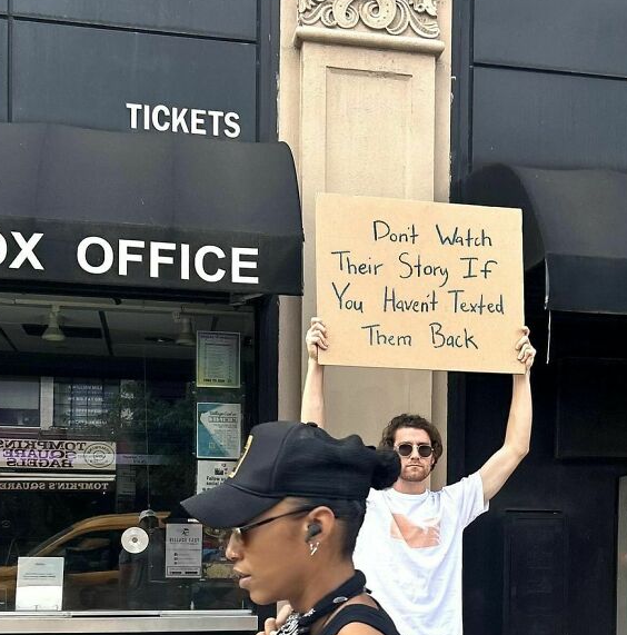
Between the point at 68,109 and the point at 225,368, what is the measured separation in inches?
69.9

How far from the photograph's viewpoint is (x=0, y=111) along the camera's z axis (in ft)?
18.1

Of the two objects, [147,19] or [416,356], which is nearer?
[416,356]

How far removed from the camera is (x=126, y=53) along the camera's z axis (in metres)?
5.66

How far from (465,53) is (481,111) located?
374 mm

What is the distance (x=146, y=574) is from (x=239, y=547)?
3.93 meters

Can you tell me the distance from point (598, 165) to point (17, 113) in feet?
11.8

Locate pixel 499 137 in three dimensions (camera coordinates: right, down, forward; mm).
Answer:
(1175, -1137, 6022)

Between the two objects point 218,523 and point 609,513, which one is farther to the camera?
point 609,513

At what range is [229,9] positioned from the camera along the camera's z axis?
5771mm

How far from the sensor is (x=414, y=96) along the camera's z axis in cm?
578

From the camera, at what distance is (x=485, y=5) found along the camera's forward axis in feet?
19.8

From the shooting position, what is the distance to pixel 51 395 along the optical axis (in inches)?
225

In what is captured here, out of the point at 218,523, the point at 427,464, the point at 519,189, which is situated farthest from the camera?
the point at 519,189

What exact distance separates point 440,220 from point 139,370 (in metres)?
2.20

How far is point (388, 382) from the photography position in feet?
18.5

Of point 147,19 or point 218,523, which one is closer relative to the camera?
point 218,523

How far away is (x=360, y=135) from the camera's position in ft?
18.8

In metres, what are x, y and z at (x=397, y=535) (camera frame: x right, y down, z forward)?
(0.37, 0.95, 4.19)

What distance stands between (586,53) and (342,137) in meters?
1.78

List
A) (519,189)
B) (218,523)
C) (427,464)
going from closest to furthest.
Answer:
(218,523)
(427,464)
(519,189)

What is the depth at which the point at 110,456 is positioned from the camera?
18.8 ft

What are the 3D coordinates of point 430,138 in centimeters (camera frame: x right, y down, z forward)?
(71, -108, 578)
